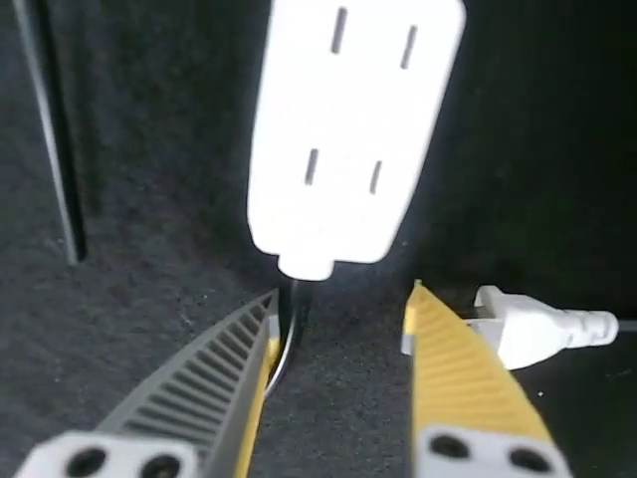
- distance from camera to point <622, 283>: 13 centimetres
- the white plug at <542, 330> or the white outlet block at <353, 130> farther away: the white plug
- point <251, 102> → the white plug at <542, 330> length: 9 centimetres
